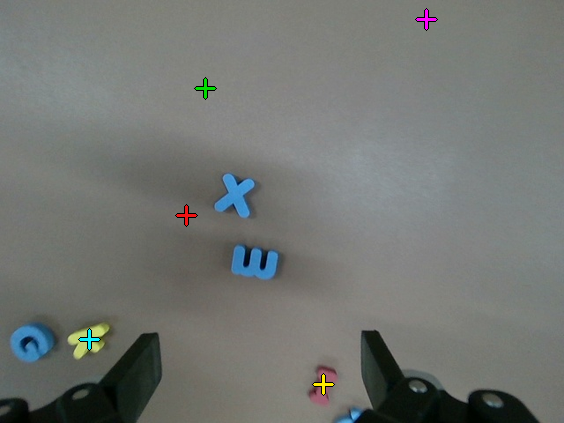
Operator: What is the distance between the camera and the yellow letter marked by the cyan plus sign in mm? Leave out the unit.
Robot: 292
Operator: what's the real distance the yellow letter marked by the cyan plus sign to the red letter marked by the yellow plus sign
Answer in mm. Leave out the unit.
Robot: 206
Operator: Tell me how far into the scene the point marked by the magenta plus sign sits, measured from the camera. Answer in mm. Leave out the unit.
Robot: 265
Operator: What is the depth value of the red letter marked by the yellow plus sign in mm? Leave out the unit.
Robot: 294
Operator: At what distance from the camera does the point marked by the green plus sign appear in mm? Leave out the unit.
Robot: 275
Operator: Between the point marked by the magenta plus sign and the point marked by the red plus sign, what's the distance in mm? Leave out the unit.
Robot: 248
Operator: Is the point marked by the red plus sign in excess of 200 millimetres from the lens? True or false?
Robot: True
